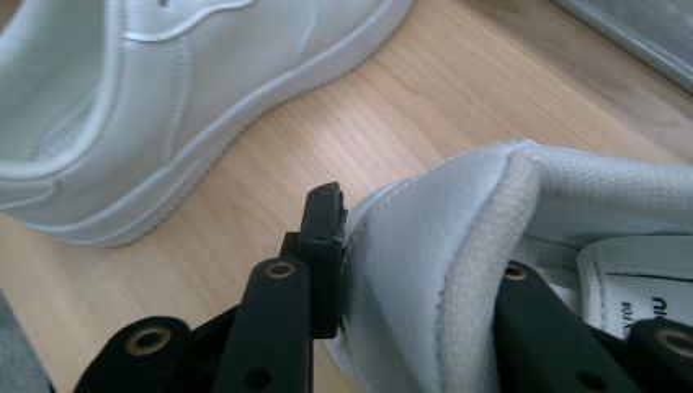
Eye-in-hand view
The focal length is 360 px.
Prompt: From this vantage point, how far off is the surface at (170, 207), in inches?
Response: Approx. 7.8 in

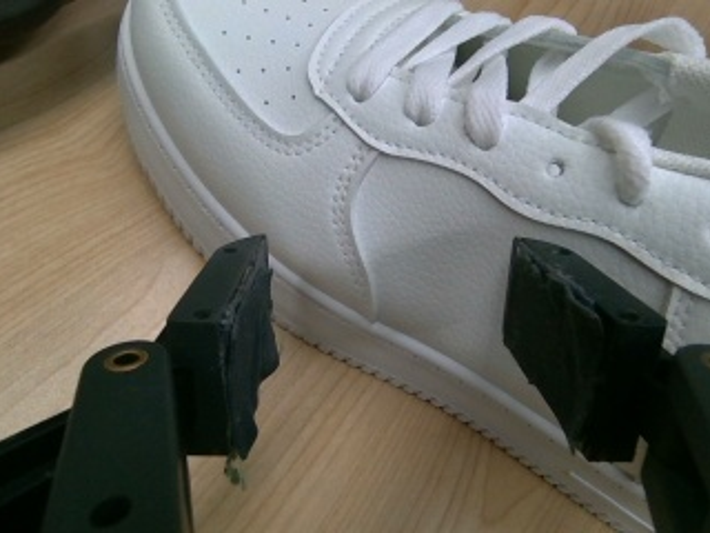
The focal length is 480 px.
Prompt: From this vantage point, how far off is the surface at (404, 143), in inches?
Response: Approx. 4.5 in

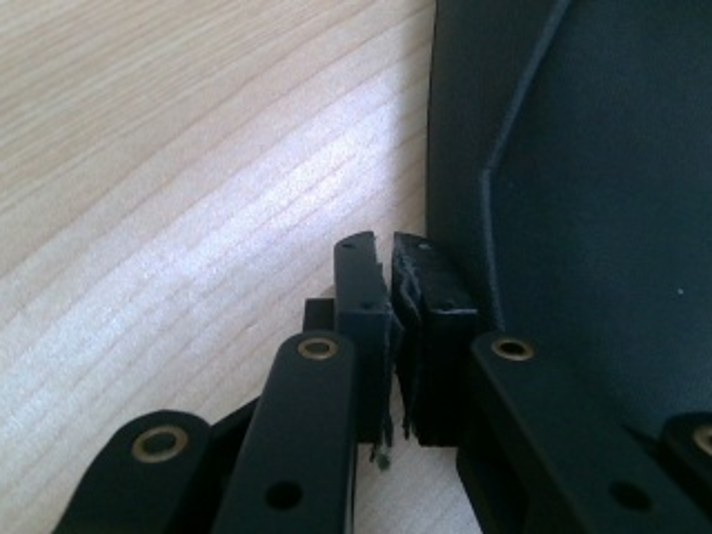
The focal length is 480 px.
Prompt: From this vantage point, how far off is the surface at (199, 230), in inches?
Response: Approx. 4.4 in

